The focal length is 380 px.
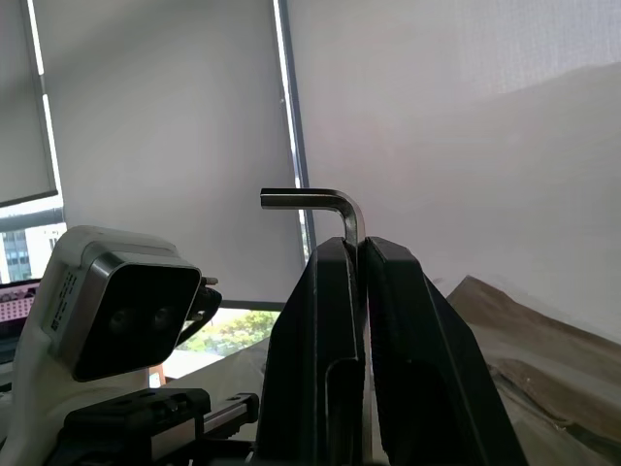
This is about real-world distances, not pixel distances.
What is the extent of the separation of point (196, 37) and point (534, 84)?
0.69m

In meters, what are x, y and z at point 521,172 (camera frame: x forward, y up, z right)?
(0.547, 0.087, 0.311)

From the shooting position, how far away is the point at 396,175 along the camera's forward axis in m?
0.66

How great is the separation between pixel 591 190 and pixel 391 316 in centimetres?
57.4

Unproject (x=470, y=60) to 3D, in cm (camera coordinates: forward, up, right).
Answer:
(56.3, 25.6, 24.4)

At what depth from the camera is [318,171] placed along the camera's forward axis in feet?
2.46

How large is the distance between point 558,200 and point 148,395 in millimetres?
573

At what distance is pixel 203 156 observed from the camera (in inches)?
35.09

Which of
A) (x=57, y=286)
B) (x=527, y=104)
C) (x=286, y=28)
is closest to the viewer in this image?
(x=57, y=286)

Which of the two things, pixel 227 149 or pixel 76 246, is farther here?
pixel 227 149

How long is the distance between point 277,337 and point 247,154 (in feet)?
2.61

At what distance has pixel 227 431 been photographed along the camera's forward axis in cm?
15.5

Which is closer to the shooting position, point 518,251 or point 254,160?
point 518,251

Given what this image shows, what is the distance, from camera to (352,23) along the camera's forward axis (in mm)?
659

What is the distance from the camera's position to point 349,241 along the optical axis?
99 mm

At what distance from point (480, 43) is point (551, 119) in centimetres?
15.0

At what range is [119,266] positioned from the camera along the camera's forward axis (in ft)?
0.38

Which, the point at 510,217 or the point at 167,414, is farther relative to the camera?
the point at 510,217

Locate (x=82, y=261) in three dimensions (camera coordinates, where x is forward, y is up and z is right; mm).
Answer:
(117, -9, -69)

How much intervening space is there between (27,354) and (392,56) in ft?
2.13

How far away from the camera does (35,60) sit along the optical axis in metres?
1.17

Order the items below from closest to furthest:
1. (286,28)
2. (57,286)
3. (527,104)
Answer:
(57,286), (527,104), (286,28)

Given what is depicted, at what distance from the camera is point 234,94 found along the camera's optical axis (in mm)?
825
